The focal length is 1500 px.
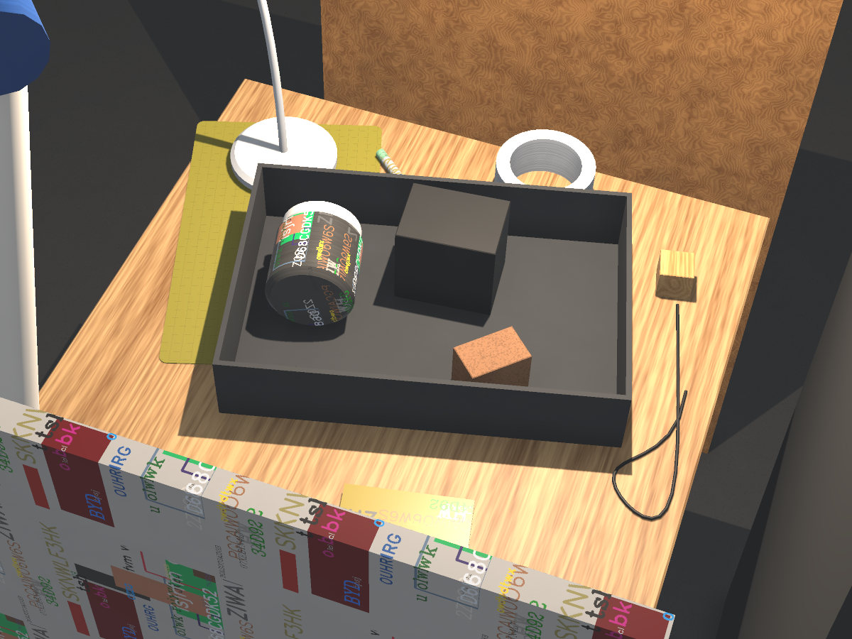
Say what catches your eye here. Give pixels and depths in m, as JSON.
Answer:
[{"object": "block", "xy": [675, 274], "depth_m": 1.498}, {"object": "jar", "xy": [315, 263], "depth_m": 1.420}]

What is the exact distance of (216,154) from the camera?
163.7cm

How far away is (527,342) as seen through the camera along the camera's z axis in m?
1.477

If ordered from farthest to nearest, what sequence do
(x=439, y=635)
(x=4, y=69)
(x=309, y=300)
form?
(x=309, y=300)
(x=4, y=69)
(x=439, y=635)

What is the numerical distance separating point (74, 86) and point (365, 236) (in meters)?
1.468

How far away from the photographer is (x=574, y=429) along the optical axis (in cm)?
138.8

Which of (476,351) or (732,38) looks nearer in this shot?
(476,351)

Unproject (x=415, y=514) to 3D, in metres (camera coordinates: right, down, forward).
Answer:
(-0.009, 0.174, 1.341)

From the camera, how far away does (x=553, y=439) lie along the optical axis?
140.2 cm

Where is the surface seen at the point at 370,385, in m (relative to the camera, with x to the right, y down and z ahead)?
(-0.051, 0.060, 1.364)

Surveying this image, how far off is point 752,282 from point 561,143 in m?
0.549

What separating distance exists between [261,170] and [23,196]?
514 millimetres

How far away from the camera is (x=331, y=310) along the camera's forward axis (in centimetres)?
145.6

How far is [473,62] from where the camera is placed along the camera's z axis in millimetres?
1918

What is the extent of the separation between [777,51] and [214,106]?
1.352 m

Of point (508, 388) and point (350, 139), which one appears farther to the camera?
point (350, 139)

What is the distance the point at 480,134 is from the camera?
6.588 ft

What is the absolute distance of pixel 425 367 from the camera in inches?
57.25
